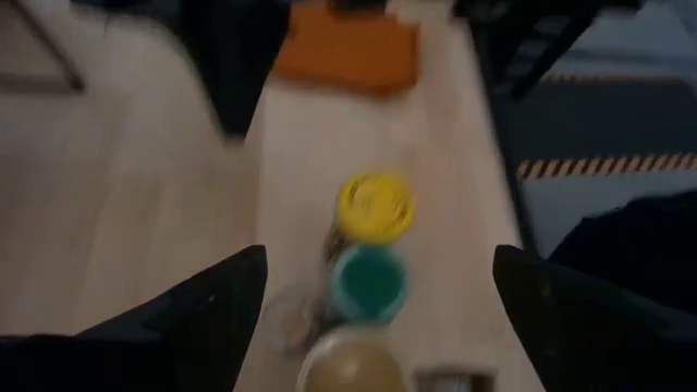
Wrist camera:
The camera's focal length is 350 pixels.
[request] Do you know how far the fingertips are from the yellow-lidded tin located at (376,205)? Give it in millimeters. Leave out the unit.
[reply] 93
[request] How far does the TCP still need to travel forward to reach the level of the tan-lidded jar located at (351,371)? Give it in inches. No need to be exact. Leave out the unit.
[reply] 1
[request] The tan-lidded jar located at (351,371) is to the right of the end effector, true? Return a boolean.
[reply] False
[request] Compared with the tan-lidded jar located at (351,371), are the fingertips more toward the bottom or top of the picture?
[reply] Top
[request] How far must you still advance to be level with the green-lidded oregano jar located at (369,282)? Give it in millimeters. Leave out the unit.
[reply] 61
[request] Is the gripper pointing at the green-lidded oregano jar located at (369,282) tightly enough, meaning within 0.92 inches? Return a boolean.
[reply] False
